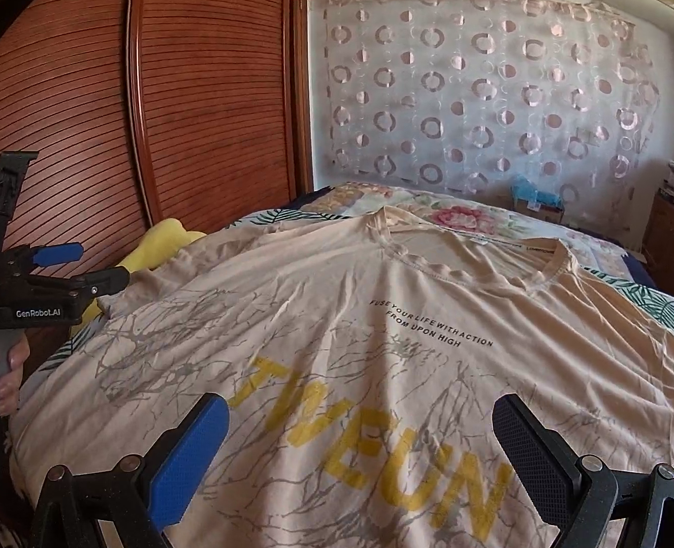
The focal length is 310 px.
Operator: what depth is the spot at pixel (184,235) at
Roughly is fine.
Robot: 57 centimetres
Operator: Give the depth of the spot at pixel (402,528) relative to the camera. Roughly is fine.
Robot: 11 centimetres
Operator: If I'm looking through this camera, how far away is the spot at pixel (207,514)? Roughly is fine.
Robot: 12 centimetres
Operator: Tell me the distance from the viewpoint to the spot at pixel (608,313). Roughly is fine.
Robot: 21 centimetres
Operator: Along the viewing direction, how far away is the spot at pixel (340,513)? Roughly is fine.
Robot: 12 centimetres
